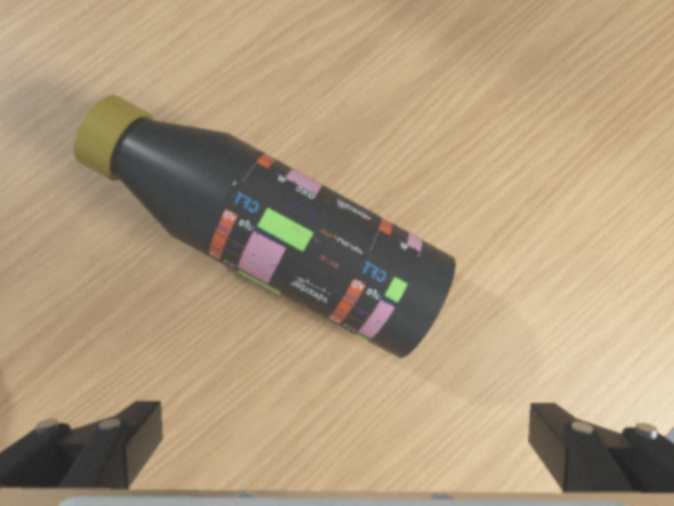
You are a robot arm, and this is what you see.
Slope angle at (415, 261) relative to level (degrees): 29°
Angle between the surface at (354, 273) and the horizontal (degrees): 9°
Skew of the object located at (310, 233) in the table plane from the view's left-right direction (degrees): 28°
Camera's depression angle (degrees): 83°
